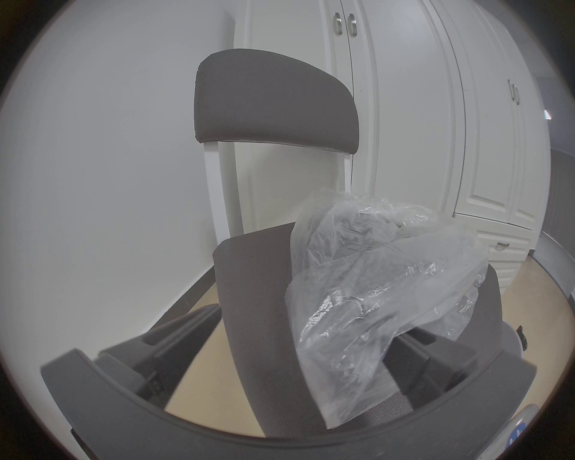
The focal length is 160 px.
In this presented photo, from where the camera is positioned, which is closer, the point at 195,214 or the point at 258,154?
the point at 258,154

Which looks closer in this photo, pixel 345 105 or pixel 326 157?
pixel 345 105

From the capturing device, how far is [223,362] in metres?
0.395

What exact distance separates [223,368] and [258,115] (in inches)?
26.59

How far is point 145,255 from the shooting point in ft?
1.295

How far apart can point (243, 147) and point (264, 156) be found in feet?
0.274

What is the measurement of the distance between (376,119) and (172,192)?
0.723 m

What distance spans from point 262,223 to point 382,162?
0.461 meters

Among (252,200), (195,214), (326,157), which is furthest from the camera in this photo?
(195,214)

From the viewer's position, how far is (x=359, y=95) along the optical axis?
335mm

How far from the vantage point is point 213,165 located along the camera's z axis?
0.237 metres

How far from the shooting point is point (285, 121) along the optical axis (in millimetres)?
248

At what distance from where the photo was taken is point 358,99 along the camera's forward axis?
0.341 meters

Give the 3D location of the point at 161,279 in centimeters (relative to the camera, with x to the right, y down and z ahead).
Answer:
(-45.7, 17.6, 45.5)

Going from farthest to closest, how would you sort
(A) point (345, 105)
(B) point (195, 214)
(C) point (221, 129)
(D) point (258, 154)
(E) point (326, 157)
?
(B) point (195, 214), (D) point (258, 154), (E) point (326, 157), (A) point (345, 105), (C) point (221, 129)

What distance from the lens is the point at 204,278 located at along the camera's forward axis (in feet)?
2.237

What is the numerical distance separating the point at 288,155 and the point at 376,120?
29.0cm

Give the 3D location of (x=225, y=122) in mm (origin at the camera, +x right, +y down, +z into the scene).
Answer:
(-95, -168, 202)

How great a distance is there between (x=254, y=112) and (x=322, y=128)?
0.502 ft

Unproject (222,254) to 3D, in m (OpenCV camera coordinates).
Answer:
(-0.098, 0.036, 0.224)

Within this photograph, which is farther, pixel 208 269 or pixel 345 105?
pixel 208 269

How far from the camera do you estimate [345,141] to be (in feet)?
1.107

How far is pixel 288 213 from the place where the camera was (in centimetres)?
54.6
